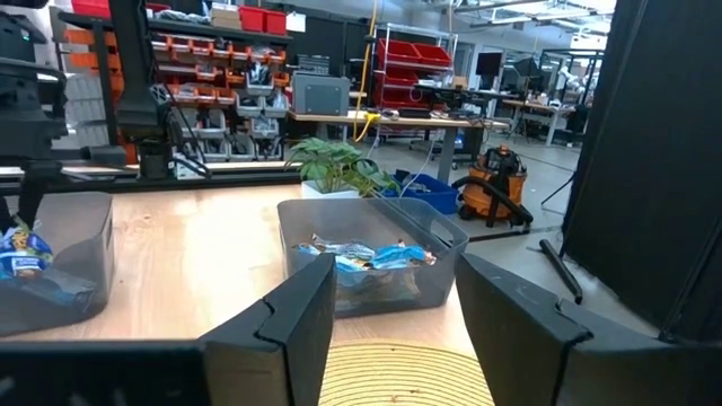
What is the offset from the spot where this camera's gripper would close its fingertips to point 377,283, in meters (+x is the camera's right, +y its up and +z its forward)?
(0.003, -0.058, 0.241)

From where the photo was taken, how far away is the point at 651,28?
6.004 ft

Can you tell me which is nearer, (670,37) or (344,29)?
(670,37)

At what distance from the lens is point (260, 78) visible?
2.061m

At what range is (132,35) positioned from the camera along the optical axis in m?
0.548

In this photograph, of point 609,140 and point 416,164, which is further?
point 416,164

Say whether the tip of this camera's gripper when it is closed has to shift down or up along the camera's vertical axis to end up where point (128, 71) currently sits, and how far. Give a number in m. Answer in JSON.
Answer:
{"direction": "up", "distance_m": 0.228}

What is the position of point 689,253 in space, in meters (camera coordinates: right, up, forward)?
(1.413, -0.211, 1.550)

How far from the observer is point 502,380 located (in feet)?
0.257

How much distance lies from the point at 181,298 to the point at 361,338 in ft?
0.637

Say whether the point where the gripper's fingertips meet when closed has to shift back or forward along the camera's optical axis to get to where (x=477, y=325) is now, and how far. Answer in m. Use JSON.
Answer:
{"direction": "back", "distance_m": 0.019}

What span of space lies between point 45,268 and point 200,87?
6.684ft

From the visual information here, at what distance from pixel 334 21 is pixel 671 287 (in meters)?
3.596

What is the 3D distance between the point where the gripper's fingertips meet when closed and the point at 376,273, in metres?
0.240

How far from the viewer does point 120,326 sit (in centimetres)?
33.1

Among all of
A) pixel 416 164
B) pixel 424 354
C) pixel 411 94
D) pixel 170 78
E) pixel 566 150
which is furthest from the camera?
pixel 566 150

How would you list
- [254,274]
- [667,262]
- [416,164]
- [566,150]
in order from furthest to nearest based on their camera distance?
1. [566,150]
2. [416,164]
3. [667,262]
4. [254,274]

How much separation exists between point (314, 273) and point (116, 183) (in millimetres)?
674

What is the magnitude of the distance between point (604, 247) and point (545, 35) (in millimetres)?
4216

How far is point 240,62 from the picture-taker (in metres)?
2.044

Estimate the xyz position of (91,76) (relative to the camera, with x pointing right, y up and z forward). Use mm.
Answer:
(-1632, 773, 2158)

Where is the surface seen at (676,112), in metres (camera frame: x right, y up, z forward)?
(1.448, 0.427, 1.657)

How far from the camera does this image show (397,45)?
4.418m

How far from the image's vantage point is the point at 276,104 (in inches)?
85.19

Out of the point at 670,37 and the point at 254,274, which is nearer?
the point at 254,274

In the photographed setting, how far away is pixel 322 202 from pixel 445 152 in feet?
9.380

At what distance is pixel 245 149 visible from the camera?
2268 millimetres
